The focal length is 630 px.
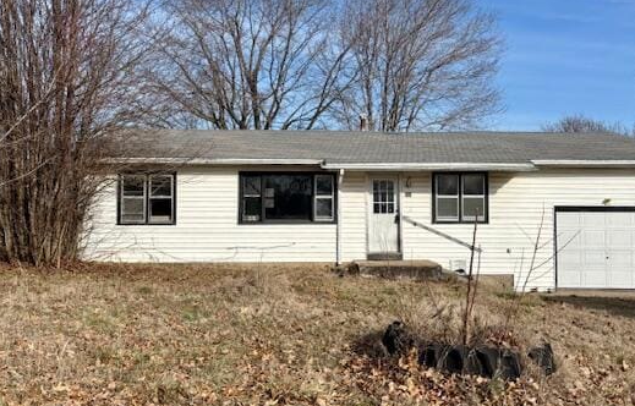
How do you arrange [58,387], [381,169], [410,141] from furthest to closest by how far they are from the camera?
[410,141] > [381,169] > [58,387]

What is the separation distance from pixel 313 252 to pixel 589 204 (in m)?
6.98

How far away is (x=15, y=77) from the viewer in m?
11.7

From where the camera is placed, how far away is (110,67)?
12.3 metres

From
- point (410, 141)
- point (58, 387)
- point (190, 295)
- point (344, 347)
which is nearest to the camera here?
point (58, 387)

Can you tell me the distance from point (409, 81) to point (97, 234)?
16.8 metres

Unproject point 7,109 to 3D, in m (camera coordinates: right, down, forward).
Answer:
(-5.81, -1.76, 11.86)

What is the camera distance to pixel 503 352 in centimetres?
617

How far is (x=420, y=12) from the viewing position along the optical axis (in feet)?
90.9

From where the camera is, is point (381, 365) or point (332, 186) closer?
point (381, 365)

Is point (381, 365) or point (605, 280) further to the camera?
point (605, 280)

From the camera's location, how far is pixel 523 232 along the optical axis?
15559 mm

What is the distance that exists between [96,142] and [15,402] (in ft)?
26.7

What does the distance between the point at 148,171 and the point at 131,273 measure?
253 centimetres

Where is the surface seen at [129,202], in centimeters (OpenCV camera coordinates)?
(-460, -2, 1545)

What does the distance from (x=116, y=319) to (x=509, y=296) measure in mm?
7661

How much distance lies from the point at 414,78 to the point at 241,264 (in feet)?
51.1

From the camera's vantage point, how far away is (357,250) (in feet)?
50.7

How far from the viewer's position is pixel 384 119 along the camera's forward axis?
2827cm

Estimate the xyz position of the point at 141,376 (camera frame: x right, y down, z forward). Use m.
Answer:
(-1.70, 1.67, 6.13)

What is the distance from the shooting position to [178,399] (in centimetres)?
552

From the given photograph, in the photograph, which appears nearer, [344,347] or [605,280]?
[344,347]

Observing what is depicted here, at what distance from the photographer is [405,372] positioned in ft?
20.2
